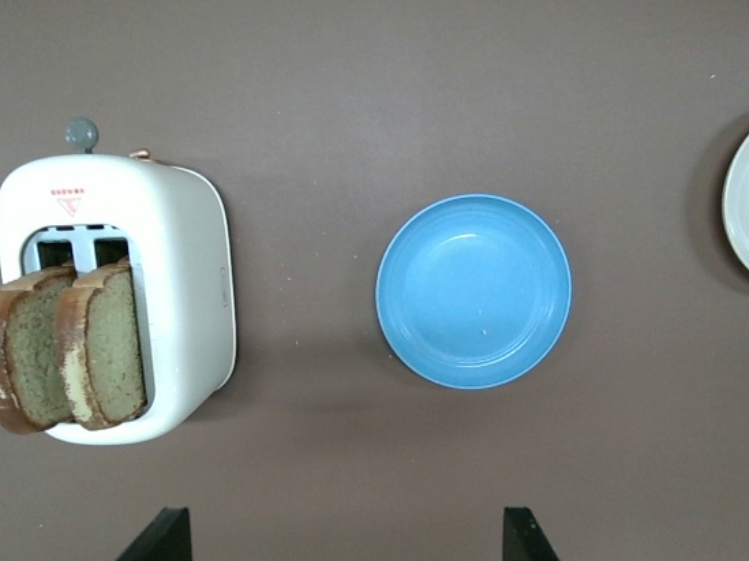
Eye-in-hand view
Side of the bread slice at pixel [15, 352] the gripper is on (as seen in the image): right
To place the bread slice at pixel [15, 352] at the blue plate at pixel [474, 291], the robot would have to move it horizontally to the right in the image.
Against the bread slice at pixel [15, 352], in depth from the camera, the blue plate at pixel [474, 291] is farther.
